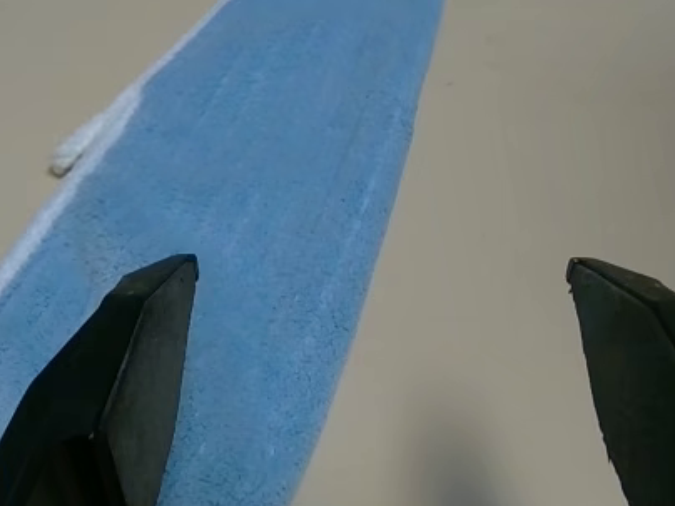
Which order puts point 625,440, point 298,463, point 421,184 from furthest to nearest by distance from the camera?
1. point 421,184
2. point 298,463
3. point 625,440

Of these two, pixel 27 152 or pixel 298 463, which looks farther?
pixel 27 152

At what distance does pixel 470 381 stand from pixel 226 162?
116 mm

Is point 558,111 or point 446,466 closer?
point 446,466

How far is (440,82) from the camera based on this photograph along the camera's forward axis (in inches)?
11.23

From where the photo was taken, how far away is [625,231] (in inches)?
8.91

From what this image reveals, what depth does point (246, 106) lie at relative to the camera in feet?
0.857

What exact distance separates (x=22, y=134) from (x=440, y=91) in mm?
175

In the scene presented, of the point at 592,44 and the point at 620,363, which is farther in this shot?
the point at 592,44

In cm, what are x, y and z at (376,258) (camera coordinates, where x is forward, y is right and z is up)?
(21.6, 1.3, -0.2)

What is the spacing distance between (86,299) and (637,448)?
0.518 ft

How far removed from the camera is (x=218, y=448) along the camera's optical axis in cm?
17.1

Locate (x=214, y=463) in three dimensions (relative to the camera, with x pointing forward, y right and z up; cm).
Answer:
(16.9, -3.1, -5.3)

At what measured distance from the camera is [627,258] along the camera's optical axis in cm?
21.8

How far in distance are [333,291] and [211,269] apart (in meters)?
0.039

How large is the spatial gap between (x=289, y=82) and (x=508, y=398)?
0.158 metres

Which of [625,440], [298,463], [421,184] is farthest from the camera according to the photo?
[421,184]

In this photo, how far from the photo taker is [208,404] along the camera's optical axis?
0.585ft

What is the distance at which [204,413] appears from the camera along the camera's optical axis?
17.7 centimetres

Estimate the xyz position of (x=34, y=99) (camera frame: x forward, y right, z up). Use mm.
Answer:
(276, -131, 66)

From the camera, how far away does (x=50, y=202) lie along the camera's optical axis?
8.99 inches

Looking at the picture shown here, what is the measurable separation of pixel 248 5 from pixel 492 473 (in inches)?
9.48

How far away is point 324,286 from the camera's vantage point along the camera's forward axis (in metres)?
0.206
